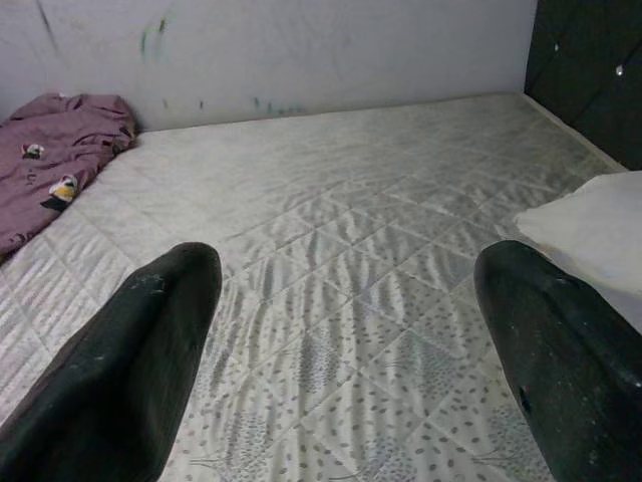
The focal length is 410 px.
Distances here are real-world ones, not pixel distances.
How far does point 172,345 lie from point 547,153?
1.008 meters

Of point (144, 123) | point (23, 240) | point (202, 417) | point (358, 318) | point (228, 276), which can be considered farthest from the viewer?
point (144, 123)

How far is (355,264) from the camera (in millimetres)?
675

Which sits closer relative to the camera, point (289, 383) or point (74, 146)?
point (289, 383)

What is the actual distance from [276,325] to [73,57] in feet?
3.874

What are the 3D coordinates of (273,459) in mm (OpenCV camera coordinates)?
(-54, 232, 430)

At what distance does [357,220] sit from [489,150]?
401 mm

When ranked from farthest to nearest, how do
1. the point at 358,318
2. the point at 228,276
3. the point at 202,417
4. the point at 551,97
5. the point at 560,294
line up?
the point at 551,97 > the point at 228,276 > the point at 358,318 > the point at 202,417 > the point at 560,294

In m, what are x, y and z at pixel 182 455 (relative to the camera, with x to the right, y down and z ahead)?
(-0.156, 0.236, 0.446)

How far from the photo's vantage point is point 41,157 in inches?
44.28

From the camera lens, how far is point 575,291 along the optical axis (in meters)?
0.071

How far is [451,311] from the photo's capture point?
22.47 inches

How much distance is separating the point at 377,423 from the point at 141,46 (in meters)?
1.256

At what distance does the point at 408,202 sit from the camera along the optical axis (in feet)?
2.658

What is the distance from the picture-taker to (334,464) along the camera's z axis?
0.419m

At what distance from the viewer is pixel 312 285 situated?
64.5cm

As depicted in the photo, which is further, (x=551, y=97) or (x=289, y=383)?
(x=551, y=97)

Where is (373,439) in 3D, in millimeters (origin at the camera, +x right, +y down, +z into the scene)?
(53, 213, 436)

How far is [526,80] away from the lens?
119.8cm

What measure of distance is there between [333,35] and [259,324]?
0.939 metres

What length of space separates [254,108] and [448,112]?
60.3 cm

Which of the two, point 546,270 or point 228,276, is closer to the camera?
point 546,270

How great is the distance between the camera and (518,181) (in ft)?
2.723
